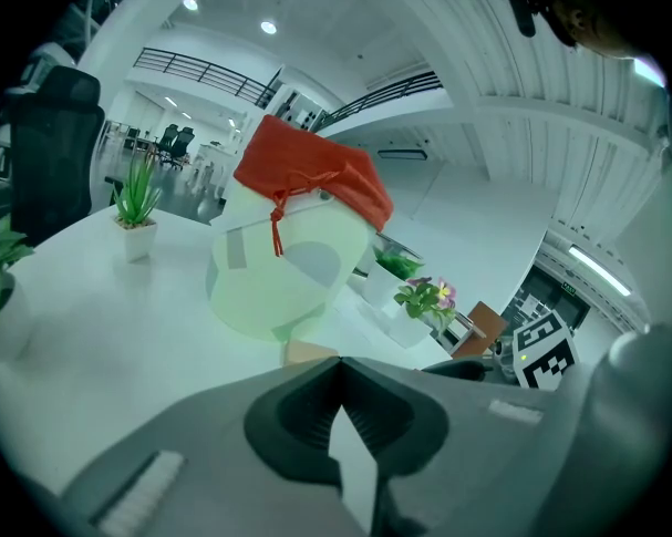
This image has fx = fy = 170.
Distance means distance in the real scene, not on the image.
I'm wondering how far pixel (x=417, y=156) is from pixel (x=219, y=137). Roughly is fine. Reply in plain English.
Close to 455 centimeters.

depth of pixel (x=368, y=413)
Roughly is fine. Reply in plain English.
It's about 7 centimeters away.

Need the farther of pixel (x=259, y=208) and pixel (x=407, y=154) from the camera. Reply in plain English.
The farther one is pixel (x=407, y=154).

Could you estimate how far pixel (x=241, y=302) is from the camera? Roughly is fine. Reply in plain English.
Roughly 14 centimeters from the viewpoint.

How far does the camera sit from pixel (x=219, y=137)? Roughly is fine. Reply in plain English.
That's 309 centimeters.

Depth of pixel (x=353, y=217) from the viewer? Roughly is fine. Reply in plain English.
I'd say 13 centimeters.

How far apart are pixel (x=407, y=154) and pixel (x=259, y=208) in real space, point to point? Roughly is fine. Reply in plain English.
306 centimeters

